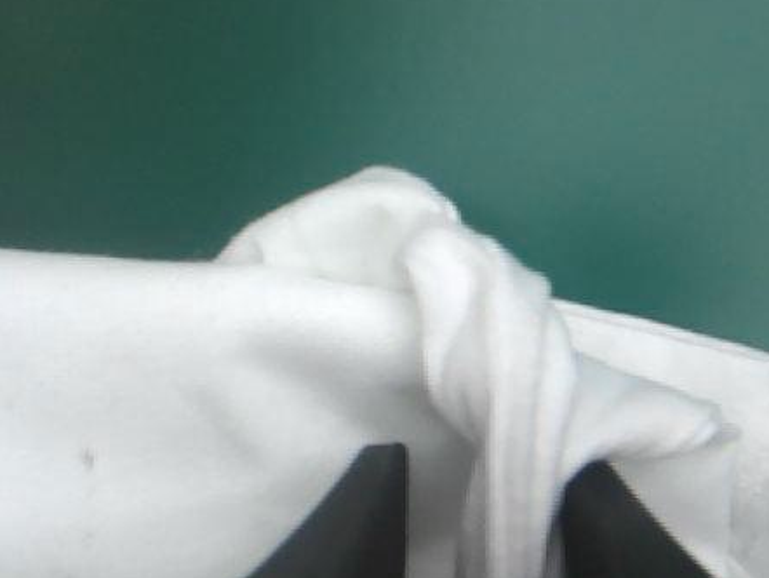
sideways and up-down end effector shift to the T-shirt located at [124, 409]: 5.4 cm left, then 0.8 cm up
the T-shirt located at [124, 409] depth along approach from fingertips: 1.3 cm
